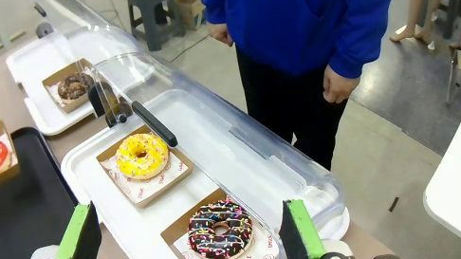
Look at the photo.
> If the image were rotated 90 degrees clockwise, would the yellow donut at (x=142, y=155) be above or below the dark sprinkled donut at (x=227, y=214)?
above
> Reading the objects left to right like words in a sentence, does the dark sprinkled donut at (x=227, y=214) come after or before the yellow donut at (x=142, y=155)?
after
